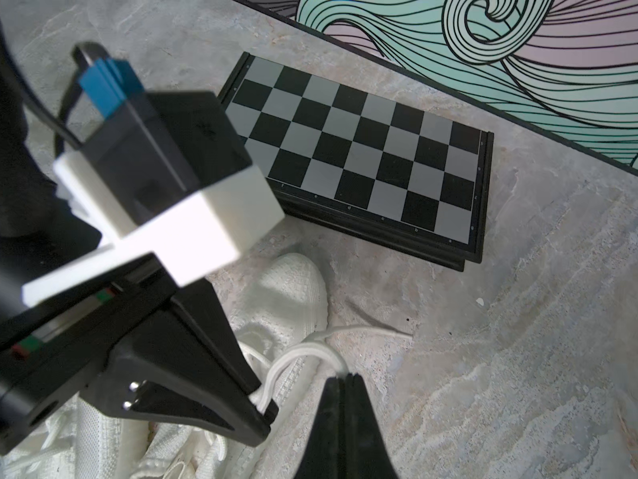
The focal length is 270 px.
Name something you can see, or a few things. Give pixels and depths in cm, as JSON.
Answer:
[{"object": "shoe", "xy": [290, 286], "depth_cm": 25.1}]

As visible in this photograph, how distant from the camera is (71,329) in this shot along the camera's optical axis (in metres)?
0.107

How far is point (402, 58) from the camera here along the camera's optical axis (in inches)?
16.13

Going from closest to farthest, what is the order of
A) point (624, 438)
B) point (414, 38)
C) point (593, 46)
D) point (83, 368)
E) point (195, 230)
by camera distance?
1. point (195, 230)
2. point (83, 368)
3. point (624, 438)
4. point (593, 46)
5. point (414, 38)

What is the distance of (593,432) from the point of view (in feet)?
0.804

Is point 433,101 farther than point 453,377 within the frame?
Yes

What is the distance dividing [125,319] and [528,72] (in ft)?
1.615

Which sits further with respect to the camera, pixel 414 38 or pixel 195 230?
pixel 414 38

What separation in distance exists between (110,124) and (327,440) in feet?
0.302

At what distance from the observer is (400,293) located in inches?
11.16

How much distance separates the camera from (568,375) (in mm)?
260

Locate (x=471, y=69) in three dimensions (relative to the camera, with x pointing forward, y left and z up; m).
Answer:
(0.372, -0.222, 0.232)

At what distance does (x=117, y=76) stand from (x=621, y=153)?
0.567 metres

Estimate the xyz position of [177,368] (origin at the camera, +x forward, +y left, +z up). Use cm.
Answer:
(12.2, 6.1, -5.2)

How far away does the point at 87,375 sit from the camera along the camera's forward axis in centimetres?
11.1

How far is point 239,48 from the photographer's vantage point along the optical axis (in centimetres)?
41.1

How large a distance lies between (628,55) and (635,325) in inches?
11.43

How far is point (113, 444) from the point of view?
0.219 meters
